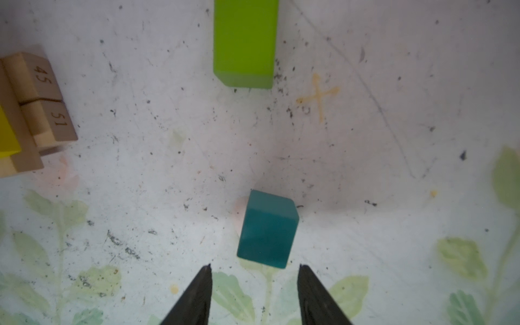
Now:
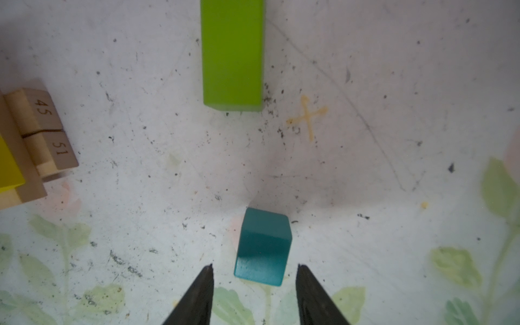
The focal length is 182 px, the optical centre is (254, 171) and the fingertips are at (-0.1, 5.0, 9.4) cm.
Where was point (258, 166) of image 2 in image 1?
[264, 146]
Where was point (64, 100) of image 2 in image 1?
[64, 69]
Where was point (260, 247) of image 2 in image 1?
[263, 231]
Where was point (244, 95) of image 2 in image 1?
[256, 64]
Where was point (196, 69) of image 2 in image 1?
[205, 41]
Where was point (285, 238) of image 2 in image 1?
[292, 219]
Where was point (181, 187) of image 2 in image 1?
[184, 165]
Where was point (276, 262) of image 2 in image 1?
[280, 245]
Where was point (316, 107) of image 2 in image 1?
[328, 87]
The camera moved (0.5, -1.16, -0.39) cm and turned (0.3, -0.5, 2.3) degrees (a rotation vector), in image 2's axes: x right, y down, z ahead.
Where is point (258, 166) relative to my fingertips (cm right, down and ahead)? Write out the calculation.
Same point in image 1: (264, 146)
Lens distortion: small
With the camera's turn undone = (264, 146) rotated by (-0.3, 0.5, -2.3) degrees = (265, 147)
Parallax in y = 147 - 166 = -19 px
Pixels from centre = 147 - 171 = -24 px
Depth = (focal length * move down - pixels from centre * move ahead) / parallax = (182 * (-1.16) - (-24) * (-0.39)) / (-19) = (-211.12 - 9.36) / (-19) = -220.48 / (-19) = 11.6 cm
Right of the camera = (x - centre x) * depth / focal length = (258 - 254) * 11.6 / 182 = 0.3 cm
Down from the camera = (y - centre y) * depth / focal length = (166 - 171) * 11.6 / 182 = -0.3 cm
From the fingertips = (right, down, depth) - fingertips = (0.3, -0.3, 11.6) - (-0.1, 5.0, 9.4) = (0.4, -5.3, 2.2) cm
Would closing now pinch that exact spot? no
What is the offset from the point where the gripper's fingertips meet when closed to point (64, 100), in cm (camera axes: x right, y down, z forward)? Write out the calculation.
Same point in image 1: (64, 69)
Lens distortion: small
With the camera's turn undone = (64, 69) rotated by (-0.3, 0.5, -2.3) degrees = (64, 79)
Parallax in y = 79 - 100 = -21 px
Pixels from centre = 79 - 171 = -92 px
Depth = (focal length * move down - pixels from centre * move ahead) / parallax = (182 * (-1.16) - (-92) * (-0.39)) / (-21) = (-211.12 - 35.88) / (-21) = -247 / (-21) = 11.8 cm
Right of the camera ~ -12.4 cm
Down from the camera ~ -4.4 cm
From the fingertips = (right, down, depth) - fingertips = (-12.4, -4.4, 11.8) - (-0.1, 5.0, 9.4) = (-12.3, -9.4, 2.4) cm
Would closing now pinch that exact spot? no
